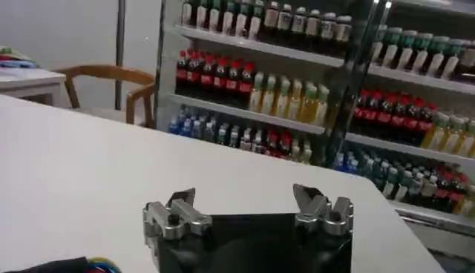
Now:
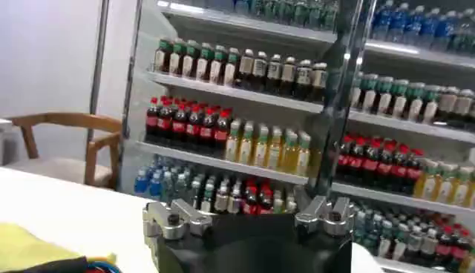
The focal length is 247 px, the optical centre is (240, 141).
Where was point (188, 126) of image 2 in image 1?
[215, 79]
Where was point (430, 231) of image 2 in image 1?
[432, 177]
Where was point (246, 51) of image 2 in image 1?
[272, 4]
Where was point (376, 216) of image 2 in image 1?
[384, 163]
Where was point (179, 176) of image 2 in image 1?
[207, 124]
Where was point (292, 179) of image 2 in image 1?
[309, 129]
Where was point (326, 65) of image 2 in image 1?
[350, 18]
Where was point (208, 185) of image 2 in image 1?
[232, 133]
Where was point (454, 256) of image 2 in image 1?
[450, 198]
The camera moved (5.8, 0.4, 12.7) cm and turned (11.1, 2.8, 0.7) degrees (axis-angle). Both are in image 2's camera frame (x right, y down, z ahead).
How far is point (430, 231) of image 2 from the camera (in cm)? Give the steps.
In image 1: (432, 177)
Lens distortion: small
Without the rotation = (432, 177) rotated by (-11.1, -2.8, -0.7) degrees = (422, 223)
Shift in x = 422 - 430 = -8 px, too small to triangulate
Estimated depth ≈ 122.0 cm
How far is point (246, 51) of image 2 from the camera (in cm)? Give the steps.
In image 1: (272, 4)
Lens distortion: small
Without the rotation = (272, 4) rotated by (-11.1, -2.8, -0.7) degrees = (256, 61)
Shift in x = 256 - 246 = 10 px
Pixels from centre = 256 - 240 = 16 px
Depth = (focal length × move right - pixels from centre × move ahead) / shift = (247 × 5.8 - 16 × 12.7) / 10 = (1432.6 - 203.2) / 10 = 1229.4 / 10 = 122.9 cm
